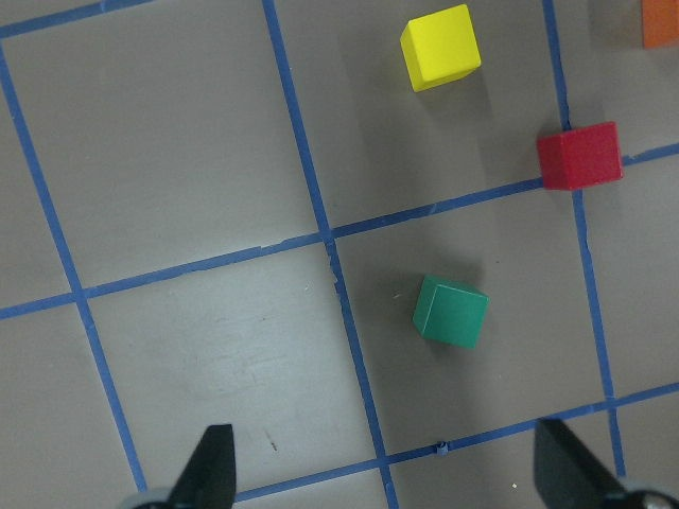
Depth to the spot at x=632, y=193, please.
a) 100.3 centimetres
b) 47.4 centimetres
b
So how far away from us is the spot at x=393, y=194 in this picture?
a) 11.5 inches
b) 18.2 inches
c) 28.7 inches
b
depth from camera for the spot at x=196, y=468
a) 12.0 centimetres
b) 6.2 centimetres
a
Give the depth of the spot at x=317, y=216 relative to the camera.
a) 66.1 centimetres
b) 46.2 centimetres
b
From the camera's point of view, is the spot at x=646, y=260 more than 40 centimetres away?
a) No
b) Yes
b
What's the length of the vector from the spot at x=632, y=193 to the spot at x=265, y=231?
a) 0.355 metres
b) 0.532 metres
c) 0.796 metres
a
